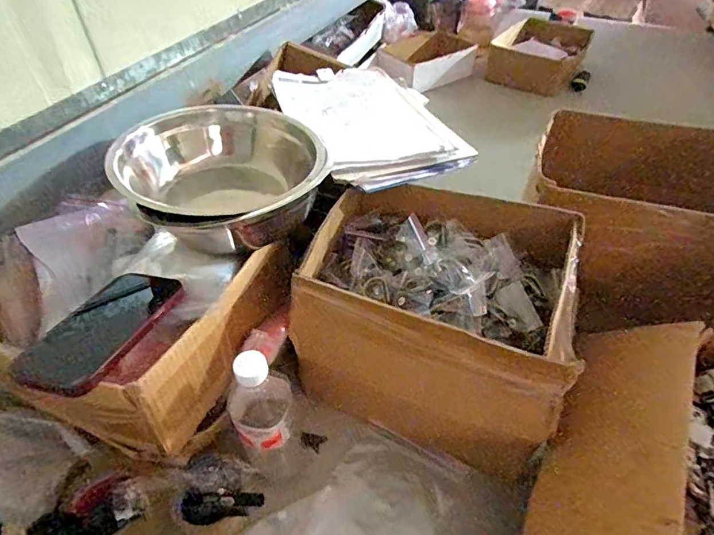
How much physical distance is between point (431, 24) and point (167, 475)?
57.32 inches

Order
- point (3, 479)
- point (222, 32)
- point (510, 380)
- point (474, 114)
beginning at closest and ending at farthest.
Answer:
point (510, 380)
point (3, 479)
point (222, 32)
point (474, 114)

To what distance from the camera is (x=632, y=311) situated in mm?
570

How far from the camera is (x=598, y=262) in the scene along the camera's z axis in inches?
23.81

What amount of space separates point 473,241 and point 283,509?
0.408 m

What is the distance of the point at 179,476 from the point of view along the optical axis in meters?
0.508

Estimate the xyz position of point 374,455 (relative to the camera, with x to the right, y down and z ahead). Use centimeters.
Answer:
(2.2, 24.8, 60.0)

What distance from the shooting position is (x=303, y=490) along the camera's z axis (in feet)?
1.845

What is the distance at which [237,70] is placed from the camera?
0.769m

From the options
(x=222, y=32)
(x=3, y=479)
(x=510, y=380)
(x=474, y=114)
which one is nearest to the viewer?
(x=510, y=380)

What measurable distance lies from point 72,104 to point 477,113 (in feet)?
3.995

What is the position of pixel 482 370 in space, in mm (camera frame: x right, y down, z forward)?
(124, 102, 457)

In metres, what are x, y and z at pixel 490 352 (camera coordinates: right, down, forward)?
(0.127, 0.081, 0.438)

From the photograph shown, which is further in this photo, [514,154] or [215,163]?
[514,154]

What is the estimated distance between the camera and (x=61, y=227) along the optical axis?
569 millimetres

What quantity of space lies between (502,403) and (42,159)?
59.2 cm

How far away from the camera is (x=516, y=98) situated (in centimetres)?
143.7

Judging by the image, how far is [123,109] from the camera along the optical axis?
1.969ft

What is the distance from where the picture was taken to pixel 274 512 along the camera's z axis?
0.540 meters

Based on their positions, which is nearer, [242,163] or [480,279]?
[480,279]

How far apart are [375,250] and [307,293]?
0.470 ft

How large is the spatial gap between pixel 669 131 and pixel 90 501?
953mm

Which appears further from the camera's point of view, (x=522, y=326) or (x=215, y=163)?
(x=215, y=163)
